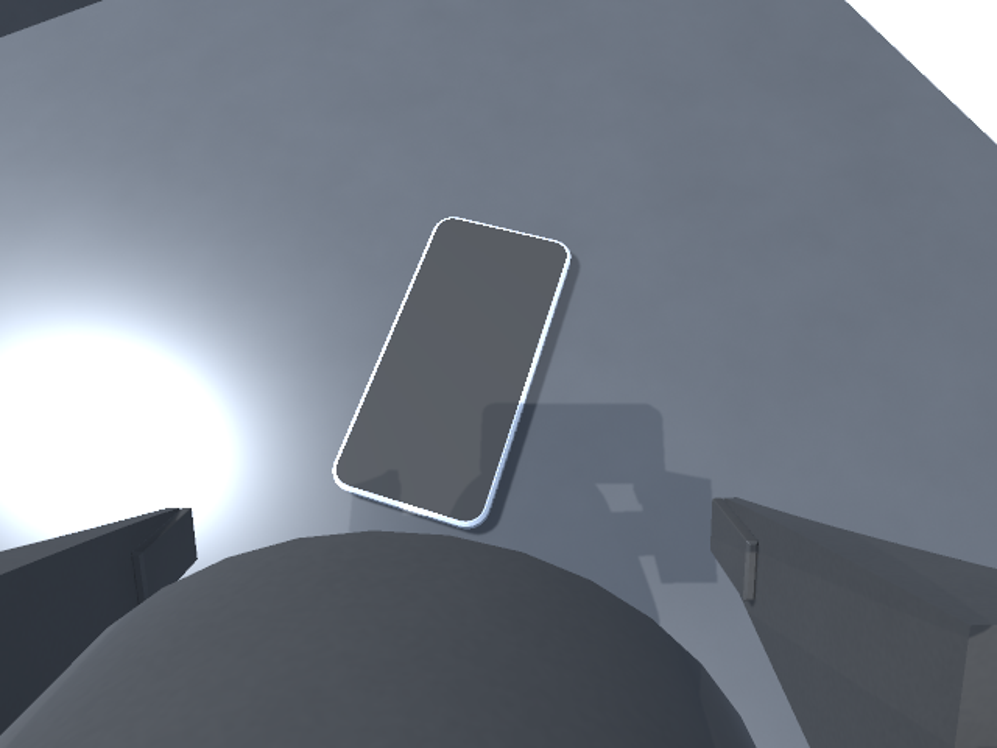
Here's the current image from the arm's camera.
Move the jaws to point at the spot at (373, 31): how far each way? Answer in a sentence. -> For a straight-on approach to the spot at (373, 31), shift the end effector 2.9 in left and 7.1 in up.
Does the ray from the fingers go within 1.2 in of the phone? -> Yes.
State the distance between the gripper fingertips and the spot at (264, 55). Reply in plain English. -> Straight-line range from the fingertips to the spot at (264, 55): 16.3 in.
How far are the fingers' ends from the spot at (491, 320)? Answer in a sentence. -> The gap from the gripper tips to the spot at (491, 320) is around 8.8 in.
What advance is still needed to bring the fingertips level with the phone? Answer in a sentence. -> Ignoring sideways offset, the phone is ahead of the fingertips along the gripper's pointing direction by 8.2 in.
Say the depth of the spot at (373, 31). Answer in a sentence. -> The range from the camera to the spot at (373, 31) is 17.6 in.
